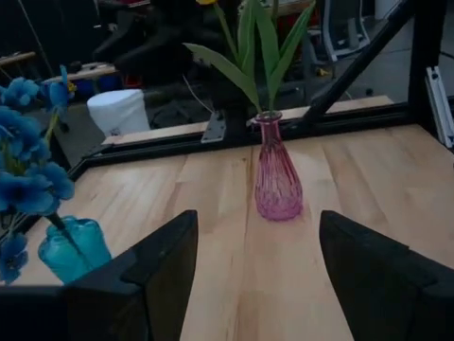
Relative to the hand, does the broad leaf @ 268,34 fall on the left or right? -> Right.
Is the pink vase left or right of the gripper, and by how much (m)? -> Right by 0.046m.
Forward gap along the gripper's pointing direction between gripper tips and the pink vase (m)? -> 0.278m.
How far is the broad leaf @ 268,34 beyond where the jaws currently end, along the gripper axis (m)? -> 0.226m.
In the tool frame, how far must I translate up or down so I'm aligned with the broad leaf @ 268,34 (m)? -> Up by 0.081m.
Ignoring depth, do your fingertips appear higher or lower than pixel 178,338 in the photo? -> Higher.
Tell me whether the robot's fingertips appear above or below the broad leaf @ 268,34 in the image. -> Below.
